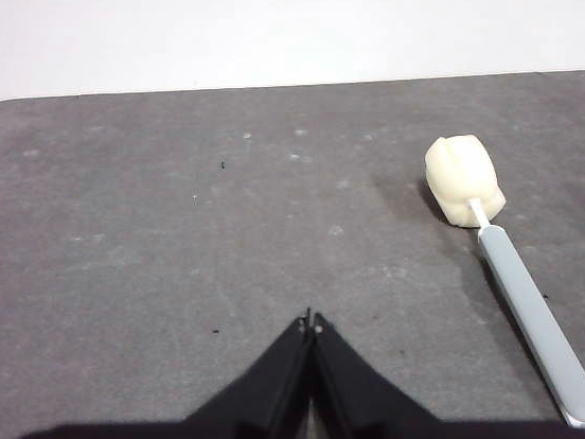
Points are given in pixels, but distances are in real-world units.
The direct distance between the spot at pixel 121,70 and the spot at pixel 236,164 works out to 31.2 cm.
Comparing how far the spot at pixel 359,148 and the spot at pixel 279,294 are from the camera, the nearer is the spot at pixel 279,294.
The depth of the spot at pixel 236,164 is 51.4 cm.
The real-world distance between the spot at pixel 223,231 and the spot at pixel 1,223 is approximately 19.1 cm.
